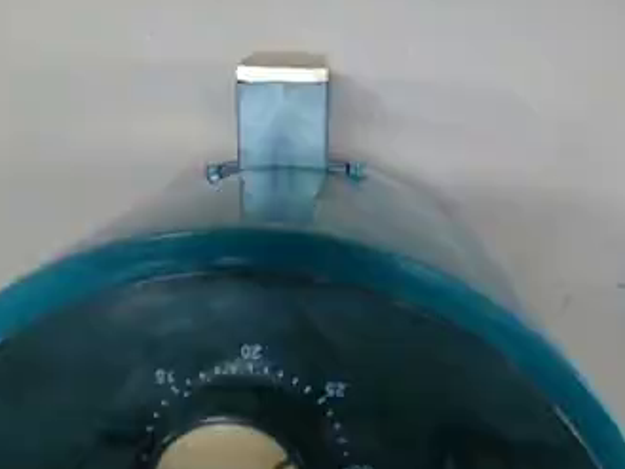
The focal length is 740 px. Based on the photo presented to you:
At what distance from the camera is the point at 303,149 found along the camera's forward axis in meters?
0.281

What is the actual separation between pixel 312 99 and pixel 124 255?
0.433 ft

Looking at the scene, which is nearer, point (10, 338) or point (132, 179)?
point (10, 338)

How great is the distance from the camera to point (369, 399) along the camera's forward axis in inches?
6.48

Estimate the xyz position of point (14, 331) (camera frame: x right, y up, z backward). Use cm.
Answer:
(-6.6, -2.2, -16.7)

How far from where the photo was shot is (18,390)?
0.553 feet

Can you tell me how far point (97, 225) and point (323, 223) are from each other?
28.0 centimetres

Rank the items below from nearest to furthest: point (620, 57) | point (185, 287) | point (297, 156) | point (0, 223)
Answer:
point (185, 287)
point (297, 156)
point (620, 57)
point (0, 223)

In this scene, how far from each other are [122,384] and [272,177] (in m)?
0.121

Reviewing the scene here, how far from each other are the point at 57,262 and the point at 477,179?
293 millimetres

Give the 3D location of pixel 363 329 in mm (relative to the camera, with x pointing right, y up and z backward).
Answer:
(11, -21, -162)

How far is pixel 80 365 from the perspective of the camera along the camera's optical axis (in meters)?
0.167

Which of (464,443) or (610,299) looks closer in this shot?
(464,443)

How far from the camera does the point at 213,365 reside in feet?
0.540

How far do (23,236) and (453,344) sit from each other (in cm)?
33.9

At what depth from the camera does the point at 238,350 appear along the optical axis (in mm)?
164

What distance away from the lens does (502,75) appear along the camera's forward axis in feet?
1.336

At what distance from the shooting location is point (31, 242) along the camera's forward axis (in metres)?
0.436

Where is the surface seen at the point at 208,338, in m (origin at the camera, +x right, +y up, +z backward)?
(-0.023, -0.023, -0.164)

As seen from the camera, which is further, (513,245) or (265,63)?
(513,245)

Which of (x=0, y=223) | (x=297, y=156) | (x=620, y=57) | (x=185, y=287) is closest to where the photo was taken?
(x=185, y=287)

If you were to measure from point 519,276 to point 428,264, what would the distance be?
27.5cm

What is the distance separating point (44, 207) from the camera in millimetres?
433
